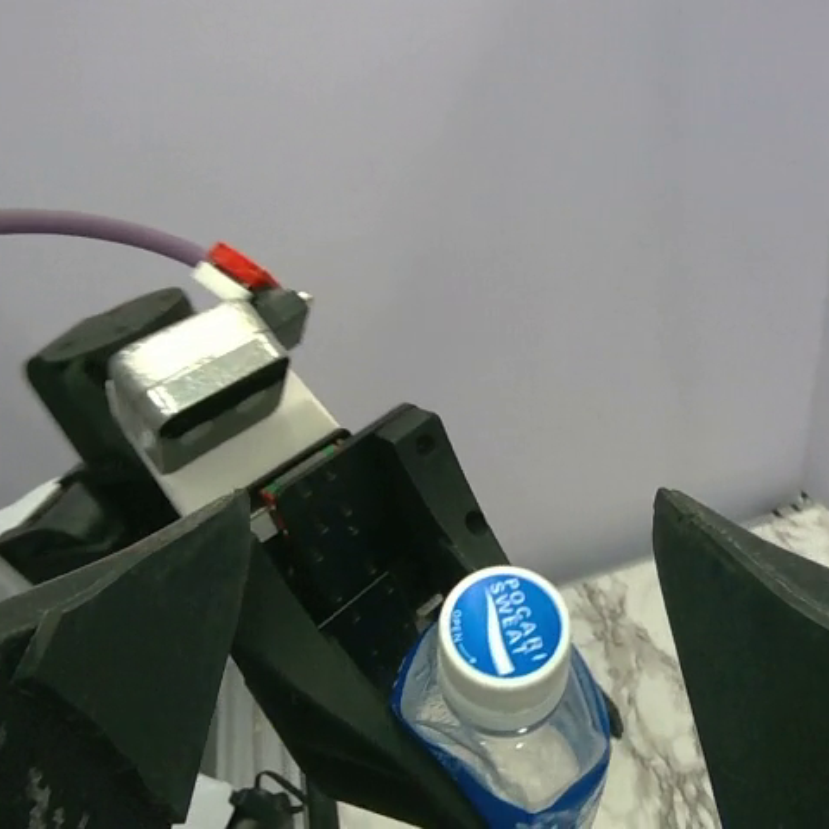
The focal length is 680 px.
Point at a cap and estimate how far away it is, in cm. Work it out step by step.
Location: (503, 626)
Opposite edges: (503, 567), (503, 731)
Size in pixels = 731 - 567 = 164 px
Actual size ~ 3.8 cm
Distance from the camera = focal length * actual size / size in pixels = 680 * 3.8 / 164 = 15.8 cm
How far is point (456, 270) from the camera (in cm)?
66.8
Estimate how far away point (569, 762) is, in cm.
17.2
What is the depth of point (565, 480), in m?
0.843
